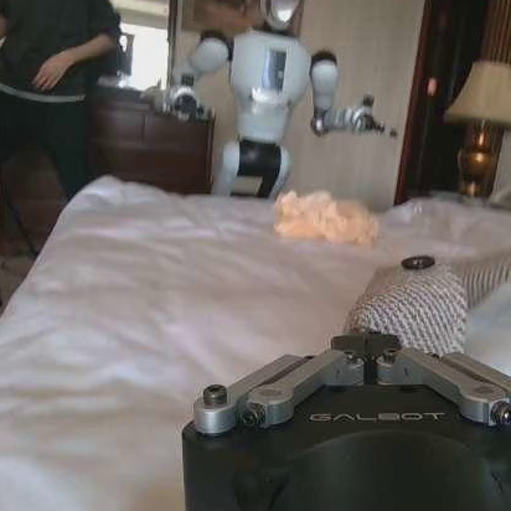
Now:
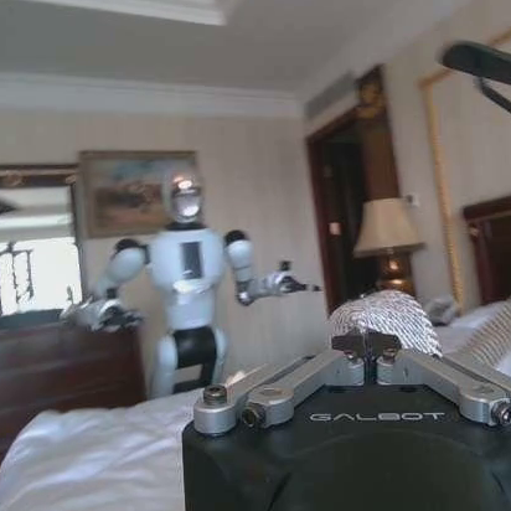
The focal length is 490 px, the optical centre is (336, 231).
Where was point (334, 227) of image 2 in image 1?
[431, 84]
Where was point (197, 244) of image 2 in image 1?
[284, 55]
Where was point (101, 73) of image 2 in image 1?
out of view
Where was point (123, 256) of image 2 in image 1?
[207, 45]
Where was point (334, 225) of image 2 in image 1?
[432, 81]
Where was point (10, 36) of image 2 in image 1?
out of view
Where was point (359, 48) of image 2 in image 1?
out of view
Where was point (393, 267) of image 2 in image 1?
[480, 141]
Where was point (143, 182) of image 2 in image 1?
out of view
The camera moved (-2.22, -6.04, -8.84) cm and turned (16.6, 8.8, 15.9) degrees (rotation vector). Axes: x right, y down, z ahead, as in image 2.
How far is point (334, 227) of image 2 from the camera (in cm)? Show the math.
In image 1: (431, 84)
Lens distortion: small
With the camera's turn undone = (431, 84) rotated by (-16.6, -8.8, -15.9) degrees = (330, 221)
Disparity in y = 221 − 227 = -6 px, too small to triangulate
Estimated depth ≈ 416.0 cm
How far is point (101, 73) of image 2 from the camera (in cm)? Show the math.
In image 1: out of view, so can't triangulate
Estimated depth ≈ 335.4 cm
